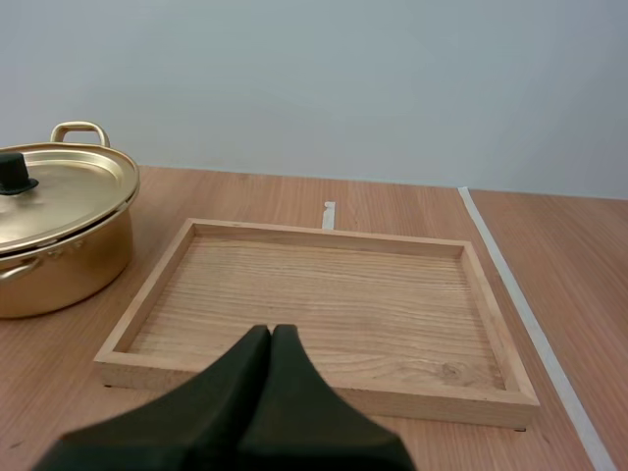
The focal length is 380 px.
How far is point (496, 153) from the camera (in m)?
0.442
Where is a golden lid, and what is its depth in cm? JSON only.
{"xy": [88, 181], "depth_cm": 30.3}
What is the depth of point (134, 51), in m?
0.407
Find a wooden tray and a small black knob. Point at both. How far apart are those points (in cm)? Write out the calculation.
Wooden tray: pixel (397, 318), depth ≈ 28.1 cm
Small black knob: pixel (16, 182), depth ≈ 27.1 cm
Gap across the image ≈ 29.4 cm
Depth gap = 28.1 - 27.1 = 1.0 cm
Distance = sqrt(gap across the image^2 + depth gap^2) = sqrt(29.4^2 + 1.0^2) = 29.4 cm
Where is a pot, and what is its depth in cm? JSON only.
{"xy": [69, 193], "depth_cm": 28.2}
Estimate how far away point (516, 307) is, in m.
0.306
